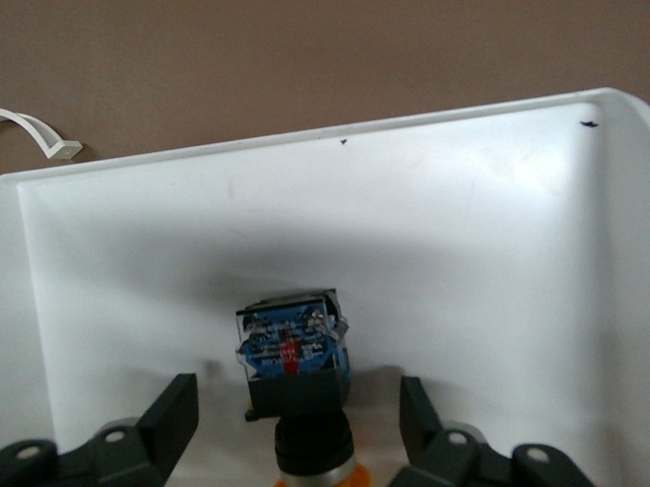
<question>Could you work out the distance between the spot at pixel 594,282 and the spot at pixel 178,450, in centimeters?</question>
<answer>16.0</answer>
<question>Could you work out the distance between the spot at pixel 282,458 and the spot at pixel 405,287, in centimeters?</question>
<answer>7.6</answer>
<question>Could you work out the distance between the spot at pixel 423,457 and the spot at pixel 62,354, in centimeters?</question>
<answer>17.6</answer>
